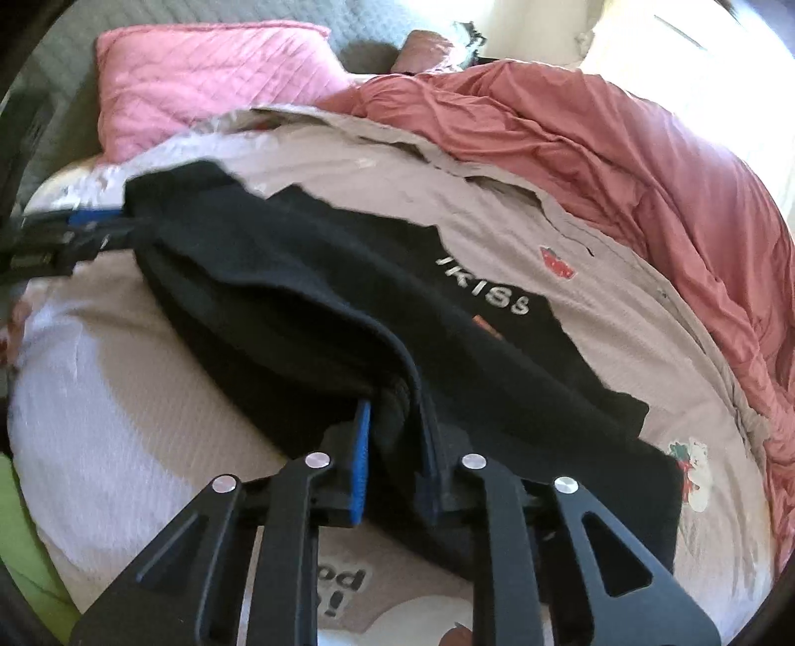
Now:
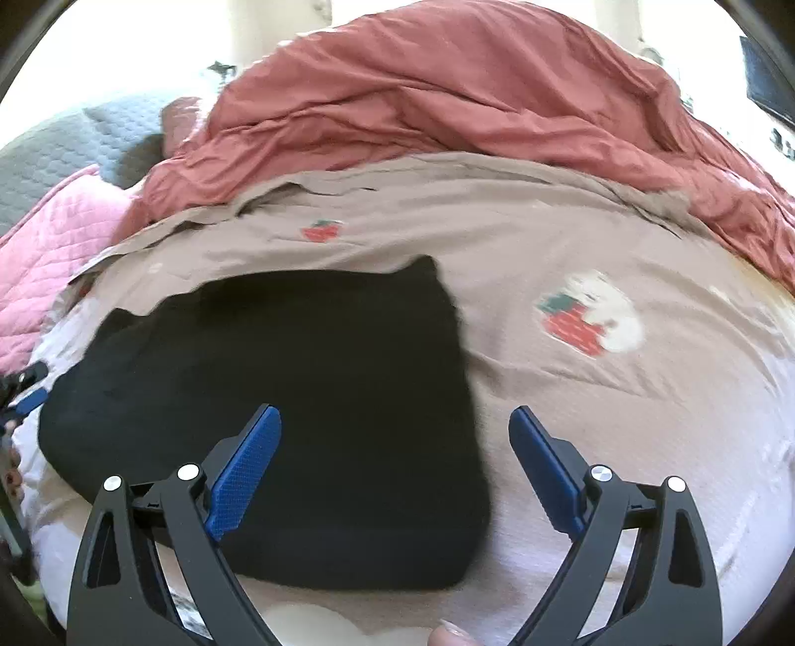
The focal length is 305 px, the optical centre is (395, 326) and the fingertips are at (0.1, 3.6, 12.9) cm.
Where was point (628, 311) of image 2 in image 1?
[707, 487]
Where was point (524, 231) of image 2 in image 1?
[679, 378]
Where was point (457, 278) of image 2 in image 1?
[637, 384]
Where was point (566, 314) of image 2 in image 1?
[681, 463]
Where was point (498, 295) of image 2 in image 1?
[656, 419]
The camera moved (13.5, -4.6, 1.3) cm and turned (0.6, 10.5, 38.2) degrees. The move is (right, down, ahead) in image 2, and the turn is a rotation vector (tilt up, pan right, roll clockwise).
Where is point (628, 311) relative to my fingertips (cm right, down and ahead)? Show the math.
Match in image 1: (707, 487)
Lens distortion: too large to triangulate
Depth ≈ 19.9 cm
Right of the camera ≈ 19.4 cm
Down from the camera ≈ -1.3 cm
Offset = (right, down, depth) − fingertips = (19.4, -1.3, 19.9) − (0.1, 3.6, 12.9) = (19.3, -4.9, 7.0) cm
Between the fingers? no
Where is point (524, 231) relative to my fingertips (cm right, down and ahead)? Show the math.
Match in image 1: (679, 378)
Lens distortion: too large to triangulate
Depth ≈ 30.1 cm
Right of the camera ≈ 14.2 cm
Down from the camera ≈ -10.5 cm
Offset = (right, down, depth) − fingertips = (14.2, -10.5, 30.1) − (0.1, 3.6, 12.9) = (14.1, -14.1, 17.2) cm
Between the fingers? no
